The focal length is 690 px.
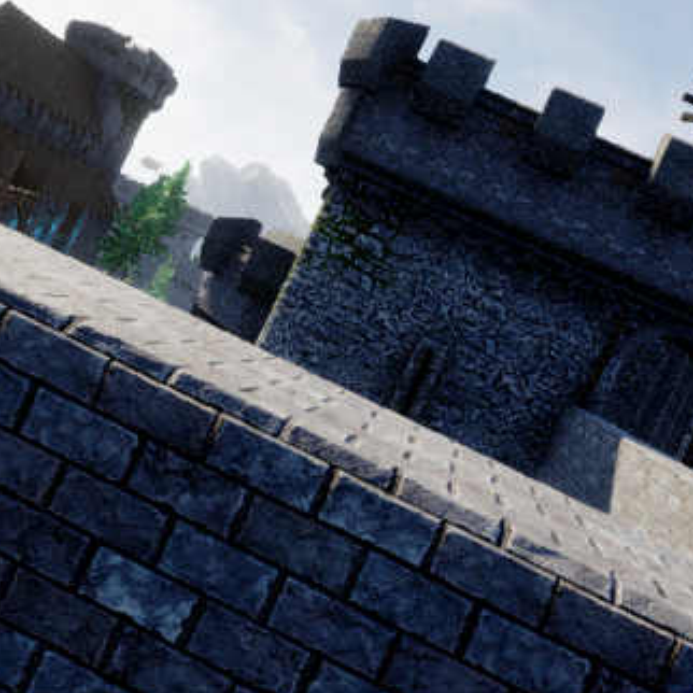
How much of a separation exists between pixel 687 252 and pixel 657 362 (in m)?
19.3

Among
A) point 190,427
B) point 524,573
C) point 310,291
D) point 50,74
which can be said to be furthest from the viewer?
point 50,74

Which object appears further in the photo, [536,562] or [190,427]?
[190,427]

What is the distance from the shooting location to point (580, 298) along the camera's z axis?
16526 millimetres

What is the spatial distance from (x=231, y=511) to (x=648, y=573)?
3.56 ft

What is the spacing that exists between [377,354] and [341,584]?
15.8 metres

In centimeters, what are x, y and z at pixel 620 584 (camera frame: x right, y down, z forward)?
(63, 53, 156)

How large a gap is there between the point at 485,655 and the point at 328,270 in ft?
53.2

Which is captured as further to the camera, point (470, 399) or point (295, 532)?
point (470, 399)

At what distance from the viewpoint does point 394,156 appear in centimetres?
1673

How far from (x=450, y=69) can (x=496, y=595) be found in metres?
16.3

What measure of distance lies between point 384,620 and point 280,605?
24cm

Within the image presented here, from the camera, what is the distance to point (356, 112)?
16.8 m

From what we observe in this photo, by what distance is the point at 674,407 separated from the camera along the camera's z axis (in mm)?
22456

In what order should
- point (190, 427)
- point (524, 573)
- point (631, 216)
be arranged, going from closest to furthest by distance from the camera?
point (524, 573) < point (190, 427) < point (631, 216)

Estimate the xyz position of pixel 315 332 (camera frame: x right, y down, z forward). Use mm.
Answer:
(-696, -432, 17629)

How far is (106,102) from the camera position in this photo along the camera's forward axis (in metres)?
61.7

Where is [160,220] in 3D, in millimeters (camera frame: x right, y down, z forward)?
(-17903, -12702, 69006)

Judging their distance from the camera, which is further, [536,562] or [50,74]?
[50,74]

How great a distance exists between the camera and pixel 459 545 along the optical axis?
5.15ft

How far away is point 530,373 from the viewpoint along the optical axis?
1677cm

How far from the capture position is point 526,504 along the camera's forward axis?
6.44ft

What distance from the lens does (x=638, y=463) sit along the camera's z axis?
957cm
